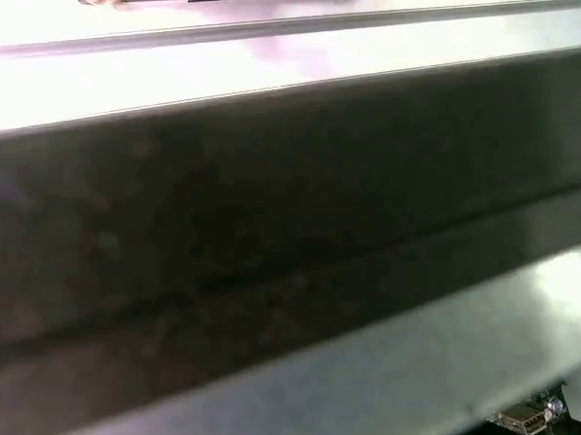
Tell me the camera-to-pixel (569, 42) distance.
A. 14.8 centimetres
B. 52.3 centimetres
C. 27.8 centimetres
C
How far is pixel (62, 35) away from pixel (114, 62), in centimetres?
2.5 centimetres.
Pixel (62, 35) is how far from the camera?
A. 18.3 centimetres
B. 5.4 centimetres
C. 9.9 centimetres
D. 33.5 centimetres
A
